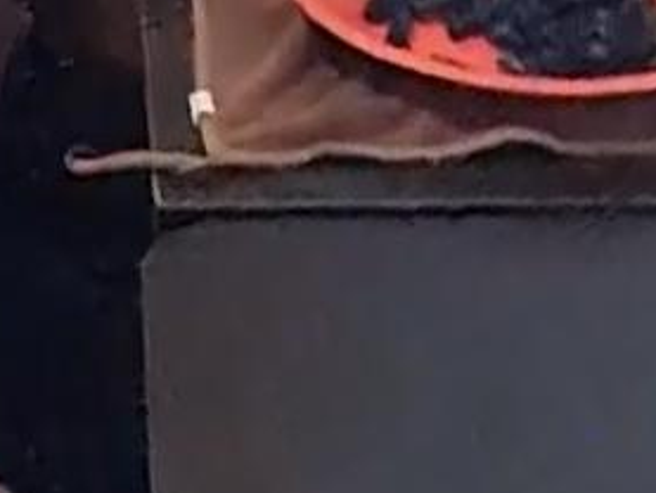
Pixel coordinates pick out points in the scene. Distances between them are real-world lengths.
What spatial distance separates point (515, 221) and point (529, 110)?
46mm

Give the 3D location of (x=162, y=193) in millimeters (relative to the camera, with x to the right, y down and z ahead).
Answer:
(-59, -19, 545)

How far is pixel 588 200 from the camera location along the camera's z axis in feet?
1.878

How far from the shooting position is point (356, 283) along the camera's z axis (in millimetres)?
553

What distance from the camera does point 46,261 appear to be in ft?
2.695

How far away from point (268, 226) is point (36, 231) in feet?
0.982

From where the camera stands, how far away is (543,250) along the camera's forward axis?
569 millimetres

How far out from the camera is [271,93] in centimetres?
60.7

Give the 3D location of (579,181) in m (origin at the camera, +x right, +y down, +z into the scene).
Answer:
(0.093, -0.024, 0.577)

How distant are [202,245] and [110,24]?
0.513 m

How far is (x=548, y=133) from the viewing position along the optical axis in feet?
1.904

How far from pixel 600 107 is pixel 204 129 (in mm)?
150

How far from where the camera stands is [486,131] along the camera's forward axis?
22.77 inches

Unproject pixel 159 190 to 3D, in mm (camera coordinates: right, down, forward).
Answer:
(-60, -20, 546)

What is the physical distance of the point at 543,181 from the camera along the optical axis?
0.573 metres

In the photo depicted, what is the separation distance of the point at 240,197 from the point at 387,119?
0.081 m

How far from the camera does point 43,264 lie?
2.694 feet

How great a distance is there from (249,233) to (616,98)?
0.504ft
